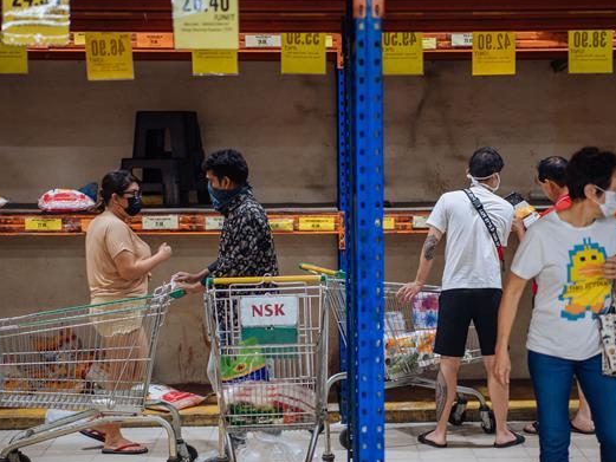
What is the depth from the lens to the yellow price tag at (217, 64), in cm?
459.8
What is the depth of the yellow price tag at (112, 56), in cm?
497.3
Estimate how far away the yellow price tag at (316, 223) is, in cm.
800.0
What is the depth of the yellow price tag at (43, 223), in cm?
790.2
